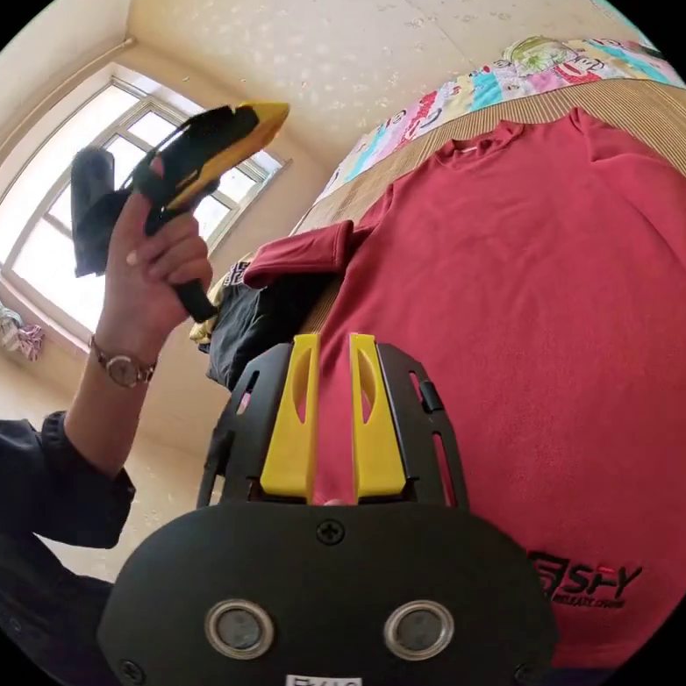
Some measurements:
(1) which of point (380, 473) and point (337, 361) does the camera see from farther away
Solution: point (337, 361)
(2) which of point (287, 558) and point (409, 181) does the camera see from farther away
Solution: point (409, 181)
(3) which of point (351, 517) and point (287, 153) does the camera see from farther away
Solution: point (287, 153)
